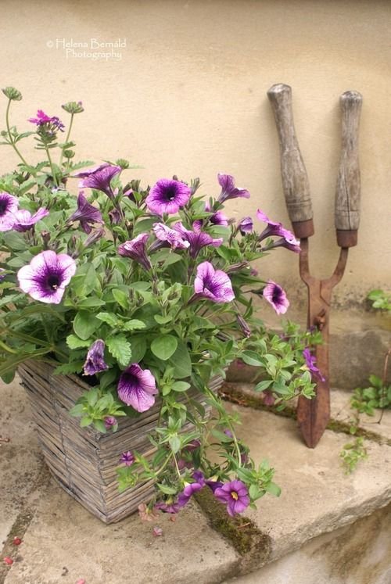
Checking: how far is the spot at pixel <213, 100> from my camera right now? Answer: 1.3 meters.
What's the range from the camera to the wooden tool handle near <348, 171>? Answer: 1.3 meters.
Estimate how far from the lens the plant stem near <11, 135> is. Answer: 1.1 meters.
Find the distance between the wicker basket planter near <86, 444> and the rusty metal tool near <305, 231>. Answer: 0.4 meters.
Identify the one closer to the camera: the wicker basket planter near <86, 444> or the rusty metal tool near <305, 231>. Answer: The wicker basket planter.
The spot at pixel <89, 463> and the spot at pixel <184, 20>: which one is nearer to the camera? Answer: The spot at pixel <89, 463>.
